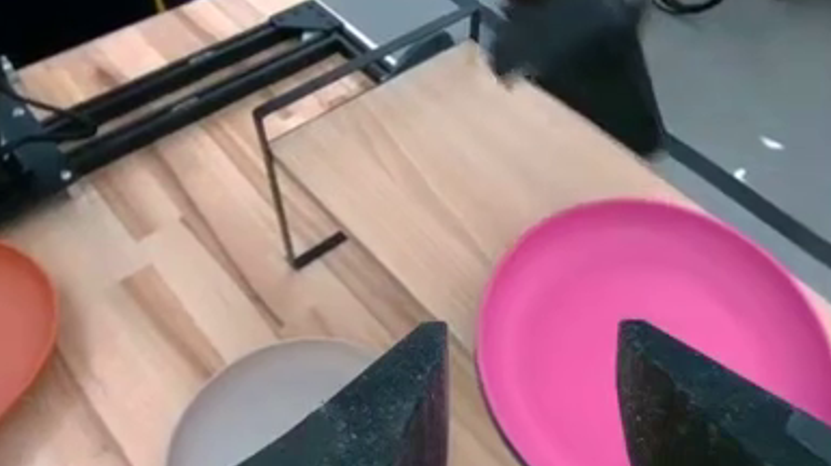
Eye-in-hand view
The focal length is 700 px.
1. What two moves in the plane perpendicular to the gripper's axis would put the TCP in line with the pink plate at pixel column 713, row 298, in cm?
right: 13.5 cm and down: 13.5 cm
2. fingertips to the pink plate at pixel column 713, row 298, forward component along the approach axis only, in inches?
11.3 in
